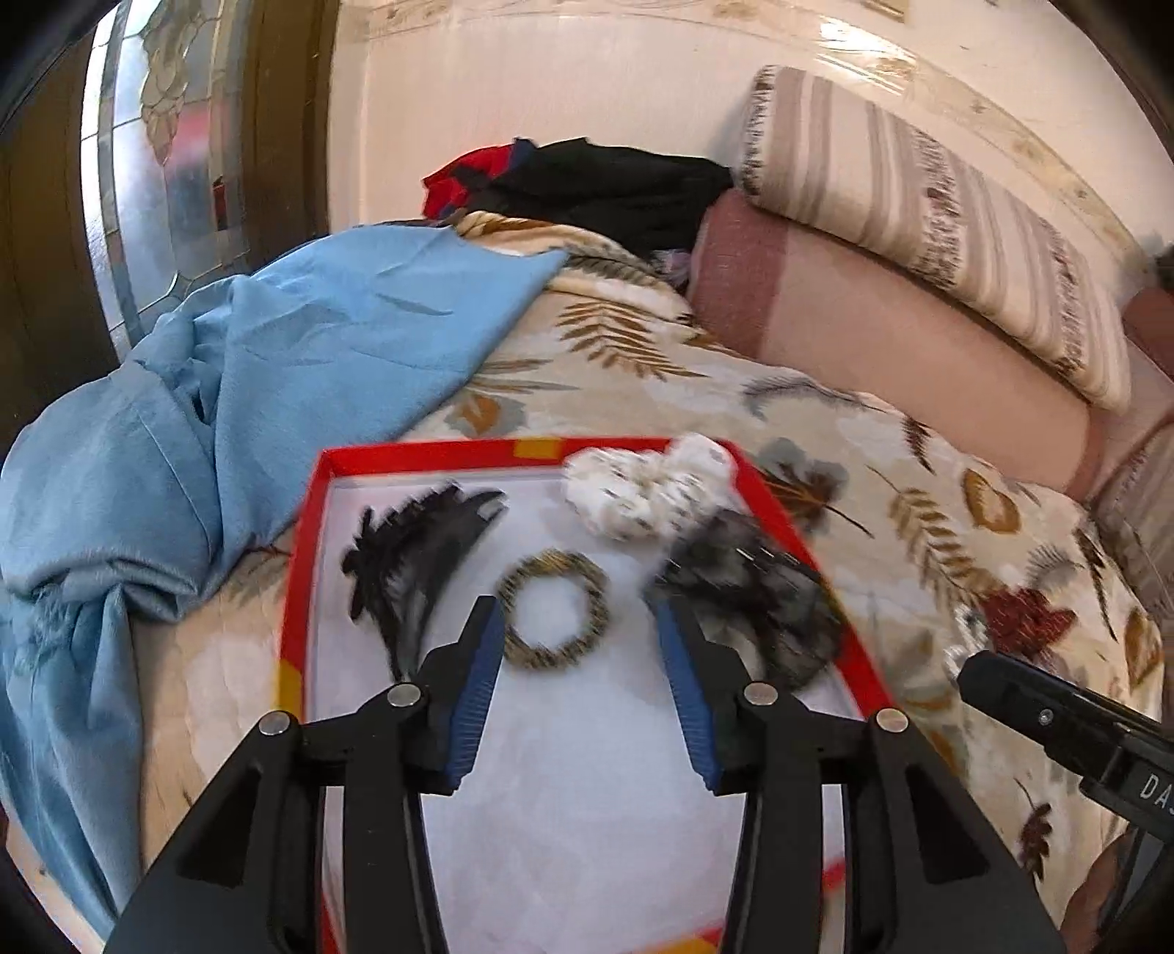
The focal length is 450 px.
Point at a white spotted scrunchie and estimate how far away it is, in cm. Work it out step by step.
Pixel: (625, 494)
Opposite edges: (570, 503), (732, 479)
Size in pixels = sqrt((732 - 570)**2 + (503 - 479)**2) = 164 px
Real size ~ 8.9 cm
Distance from the camera = focal length * real size / size in pixels = 450 * 8.9 / 164 = 24.4 cm
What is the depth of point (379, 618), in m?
0.16
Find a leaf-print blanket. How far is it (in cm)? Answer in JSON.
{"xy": [915, 528], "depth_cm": 31.3}
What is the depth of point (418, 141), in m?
0.71
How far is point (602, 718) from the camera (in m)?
0.17
